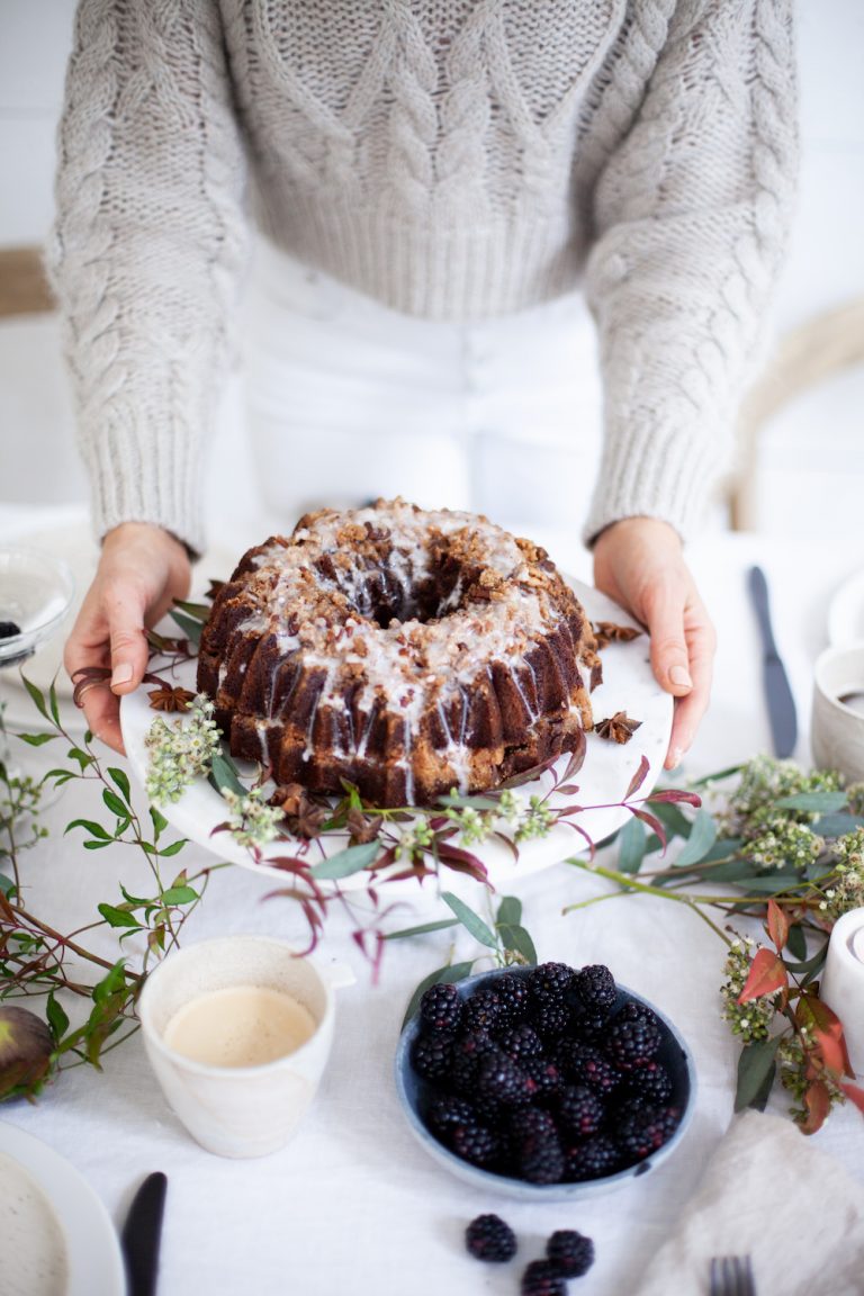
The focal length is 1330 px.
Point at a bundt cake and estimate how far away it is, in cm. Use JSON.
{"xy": [396, 656], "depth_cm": 71.0}
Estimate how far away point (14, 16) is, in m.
0.97
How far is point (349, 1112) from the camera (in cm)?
68.1
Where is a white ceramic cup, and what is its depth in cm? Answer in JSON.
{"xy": [237, 1089], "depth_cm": 60.5}
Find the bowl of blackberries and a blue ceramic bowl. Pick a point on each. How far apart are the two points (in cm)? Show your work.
Bowl of blackberries: at (545, 1080), depth ≈ 63.7 cm
Blue ceramic bowl: at (523, 1188), depth ≈ 60.5 cm
Gap across the image ≈ 4.1 cm
Depth gap = 63.7 − 60.5 = 3.2 cm
Distance = √(gap across the image² + depth gap²) = √(4.1² + 3.2²) = 5.2 cm
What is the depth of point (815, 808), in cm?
78.6
